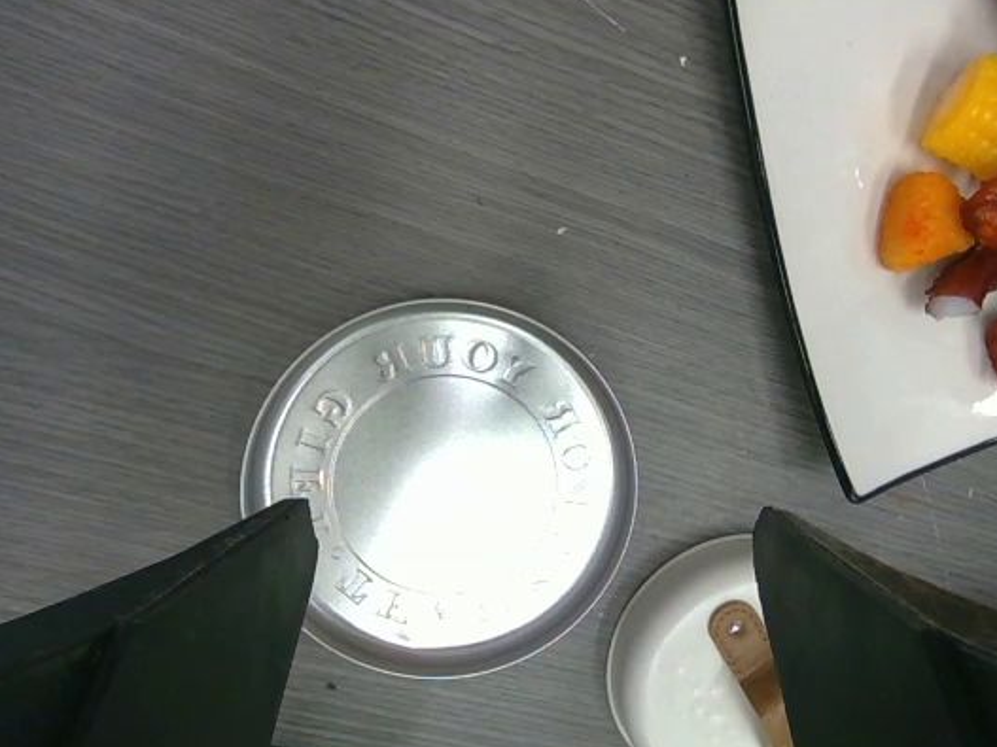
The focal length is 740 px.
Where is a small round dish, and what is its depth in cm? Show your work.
Pixel: (453, 441)
Opposite edges: (358, 320), (533, 653)
Apparent size = √((533 - 358)² + (653 - 320)²) = 376 px
Physical size ≈ 14.1 cm
Depth = focal length × physical size / apparent size = 740 × 14.1 / 376 = 27.8 cm
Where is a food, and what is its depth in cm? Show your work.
Pixel: (924, 231)
Opposite edges: (904, 179), (931, 261)
Apparent size = √((931 - 904)² + (261 - 179)²) = 86 px
Physical size ≈ 3.1 cm
Depth = focal length × physical size / apparent size = 740 × 3.1 / 86 = 26.7 cm
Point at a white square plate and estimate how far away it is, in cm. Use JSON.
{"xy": [848, 57], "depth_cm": 25.6}
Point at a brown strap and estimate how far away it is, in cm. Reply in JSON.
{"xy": [738, 630], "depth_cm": 27.4}
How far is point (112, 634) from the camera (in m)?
0.08
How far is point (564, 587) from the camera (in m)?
0.29
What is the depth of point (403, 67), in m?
0.24
